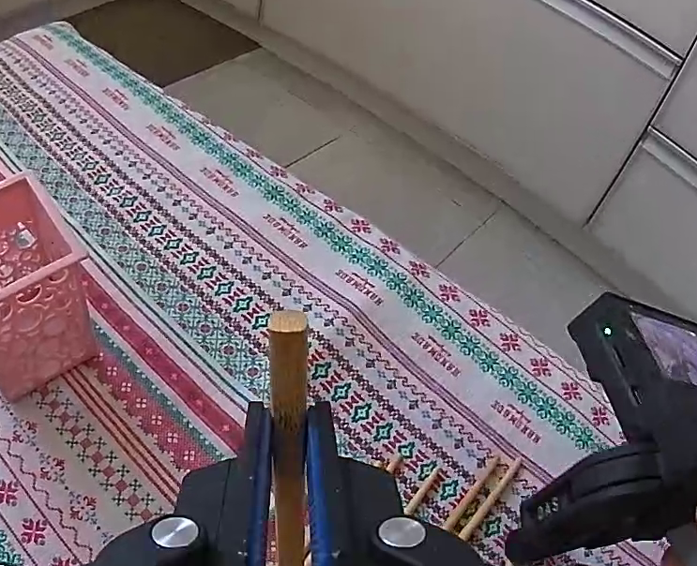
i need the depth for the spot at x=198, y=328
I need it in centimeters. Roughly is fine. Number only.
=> 36
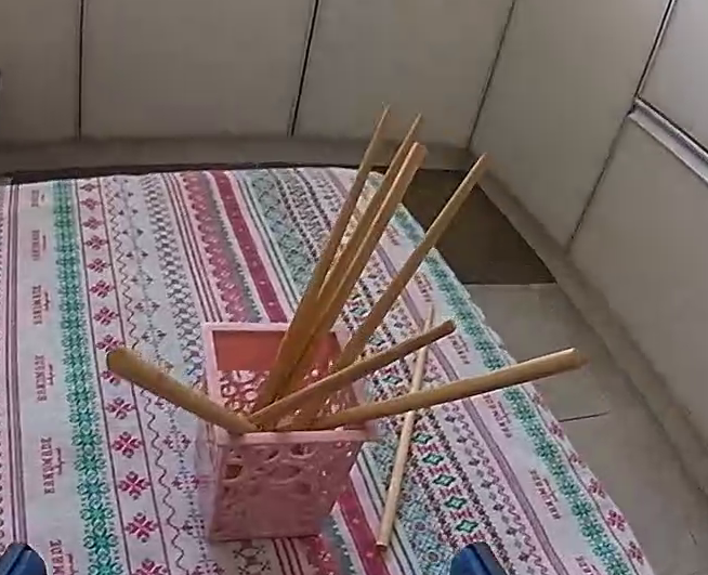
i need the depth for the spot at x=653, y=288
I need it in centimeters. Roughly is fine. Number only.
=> 98
